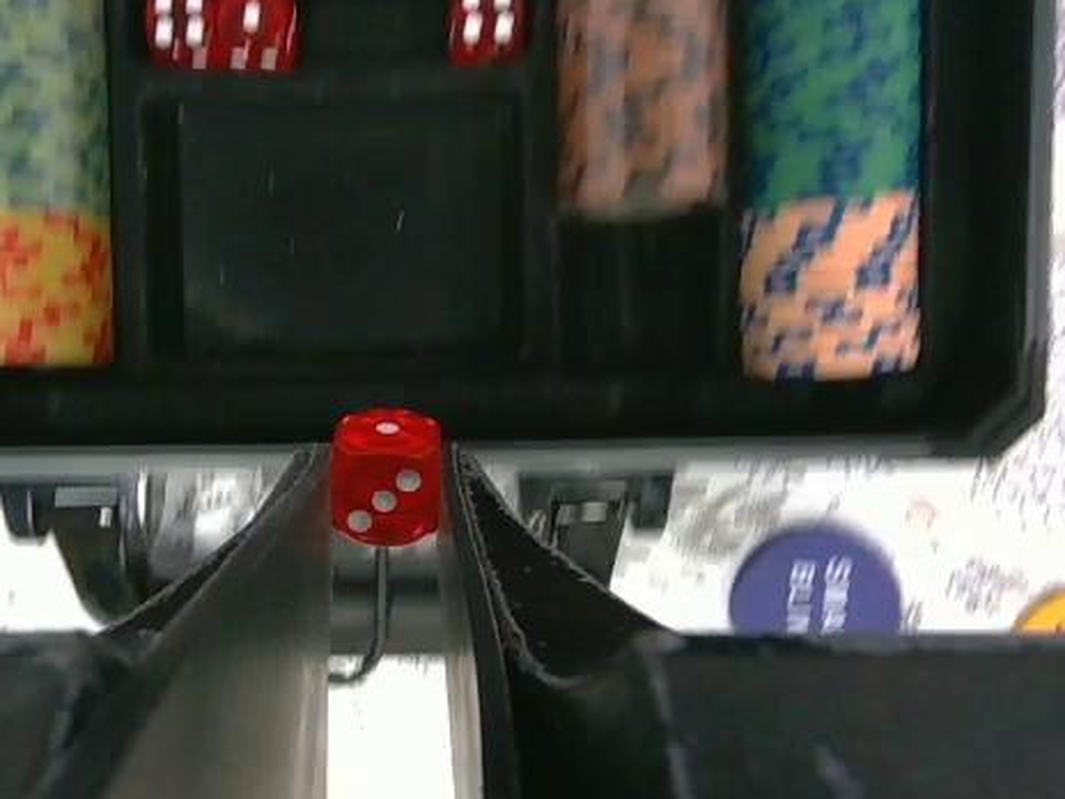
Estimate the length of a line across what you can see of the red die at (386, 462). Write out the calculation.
Real size ≈ 2.2 cm
Edges: (386, 412), (386, 545)
Size in pixels = 545 - 412 = 133 px
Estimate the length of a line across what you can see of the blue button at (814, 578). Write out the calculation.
Real size ≈ 4.5 cm
Edges: (735, 578), (896, 578)
Size in pixels = 896 - 735 = 161 px
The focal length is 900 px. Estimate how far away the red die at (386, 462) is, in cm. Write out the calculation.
Distance = focal length · real size / size in pixels = 900 · 2.2 / 133 = 14.9 cm
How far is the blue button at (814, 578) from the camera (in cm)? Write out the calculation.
Distance = focal length · real size / size in pixels = 900 · 4.5 / 161 = 25.2 cm
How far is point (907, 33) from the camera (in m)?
0.200
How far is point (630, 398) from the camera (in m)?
0.209
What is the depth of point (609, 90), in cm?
20.3
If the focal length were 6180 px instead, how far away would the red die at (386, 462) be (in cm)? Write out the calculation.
Distance = focal length · real size / size in pixels = 6180 · 2.2 / 133 = 102.2 cm
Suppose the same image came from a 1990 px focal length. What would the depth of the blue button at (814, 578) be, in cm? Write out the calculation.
Distance = focal length · real size / size in pixels = 1990 · 4.5 / 161 = 55.6 cm
